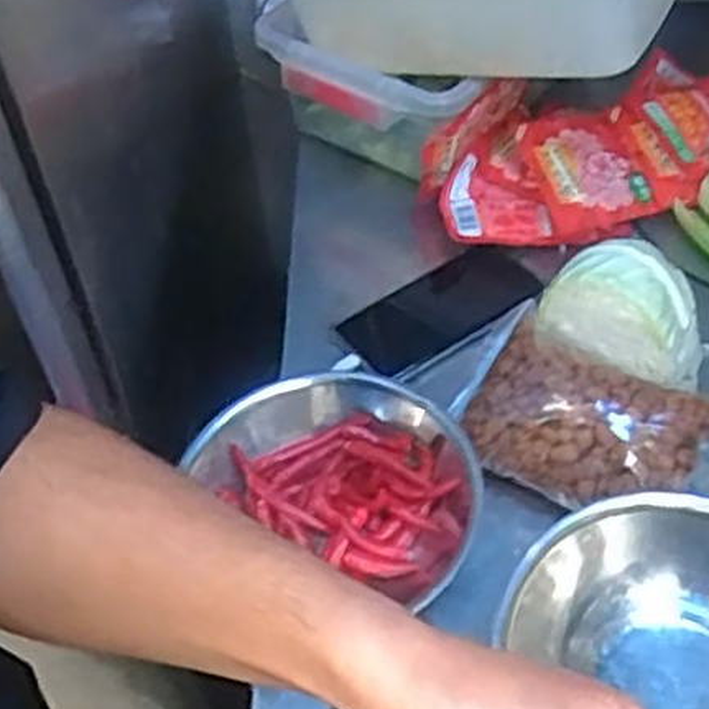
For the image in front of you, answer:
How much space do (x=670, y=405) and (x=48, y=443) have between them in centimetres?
39.1

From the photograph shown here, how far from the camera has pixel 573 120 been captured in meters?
0.87

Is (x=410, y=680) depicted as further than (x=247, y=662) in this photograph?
No

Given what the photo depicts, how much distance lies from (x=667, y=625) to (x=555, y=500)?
113 millimetres

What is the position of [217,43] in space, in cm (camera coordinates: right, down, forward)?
(-16.2, -37.0, 113.9)

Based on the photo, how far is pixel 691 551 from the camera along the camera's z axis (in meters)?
0.55

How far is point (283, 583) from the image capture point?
0.35 m

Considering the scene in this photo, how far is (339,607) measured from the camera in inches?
13.50

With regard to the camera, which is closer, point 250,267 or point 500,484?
point 500,484

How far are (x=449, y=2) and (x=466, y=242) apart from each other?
20.0 cm

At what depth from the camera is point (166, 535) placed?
373 mm

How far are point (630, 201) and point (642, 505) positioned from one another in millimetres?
364

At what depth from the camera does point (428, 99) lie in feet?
2.55

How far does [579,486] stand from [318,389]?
0.628 feet

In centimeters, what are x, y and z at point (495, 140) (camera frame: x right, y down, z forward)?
(12.8, -19.4, 85.9)

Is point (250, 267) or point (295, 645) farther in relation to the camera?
point (250, 267)

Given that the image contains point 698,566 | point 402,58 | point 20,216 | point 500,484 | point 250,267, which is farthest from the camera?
point 250,267

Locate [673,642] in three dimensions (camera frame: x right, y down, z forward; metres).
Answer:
(0.179, 0.159, 0.548)

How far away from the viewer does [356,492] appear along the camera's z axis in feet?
2.17

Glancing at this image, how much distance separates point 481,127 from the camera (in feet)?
2.79

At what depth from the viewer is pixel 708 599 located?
542 millimetres

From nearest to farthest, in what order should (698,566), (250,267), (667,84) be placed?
(698,566)
(667,84)
(250,267)

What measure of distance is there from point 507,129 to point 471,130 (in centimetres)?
3.9
